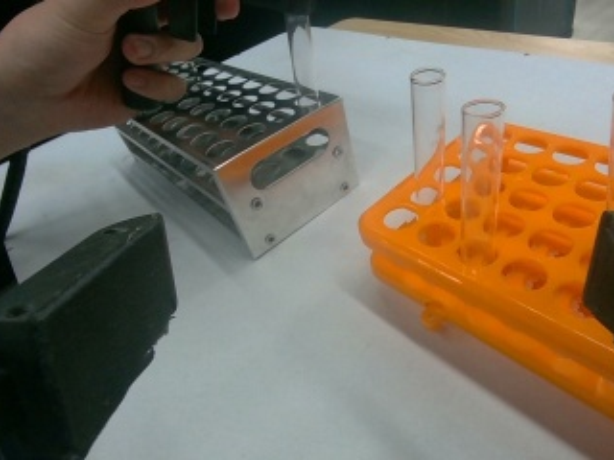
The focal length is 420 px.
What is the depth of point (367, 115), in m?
0.41
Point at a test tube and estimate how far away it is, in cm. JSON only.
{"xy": [426, 79], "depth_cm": 17.7}
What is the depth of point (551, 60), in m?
0.42
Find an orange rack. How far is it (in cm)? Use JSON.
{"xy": [511, 301], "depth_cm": 16.5}
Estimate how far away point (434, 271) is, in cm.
18.8
